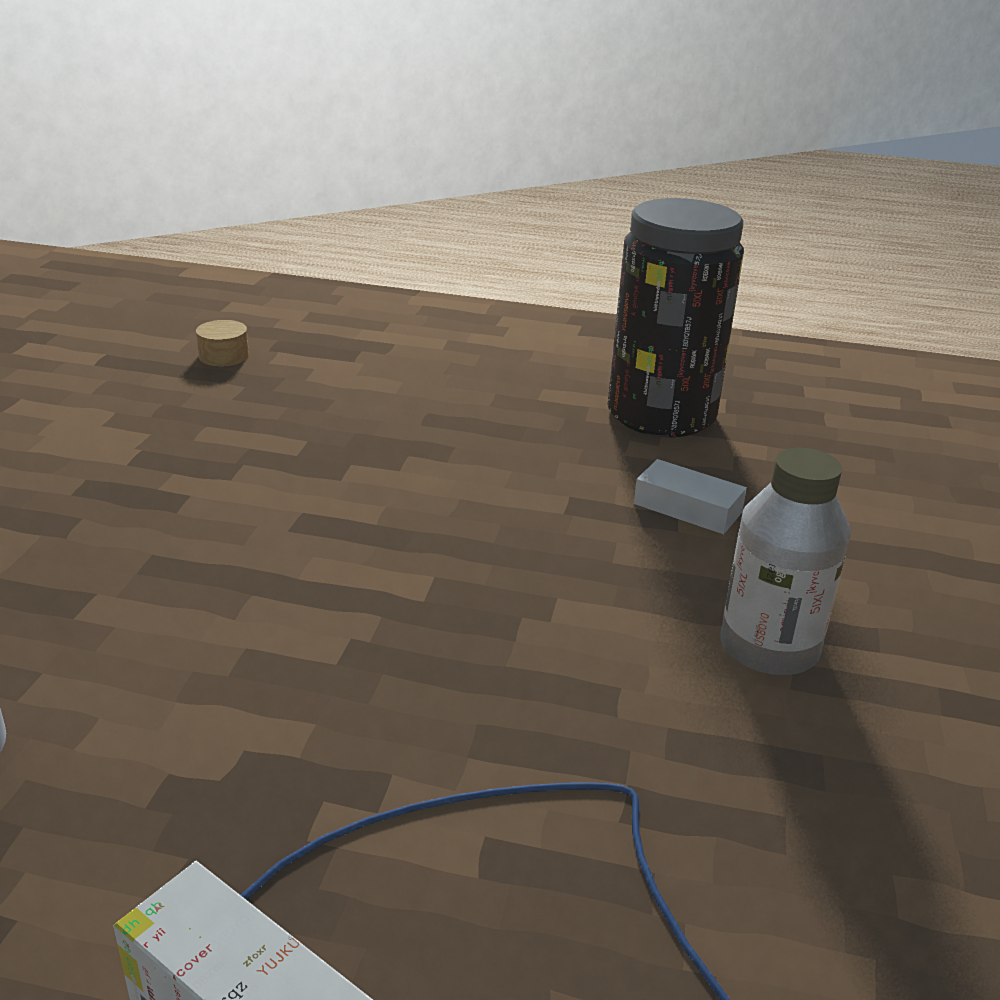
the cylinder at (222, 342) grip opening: 35 mm
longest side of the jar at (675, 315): 155 mm
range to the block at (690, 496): 648 mm
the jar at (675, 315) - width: 74 mm
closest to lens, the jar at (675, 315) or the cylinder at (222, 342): the jar
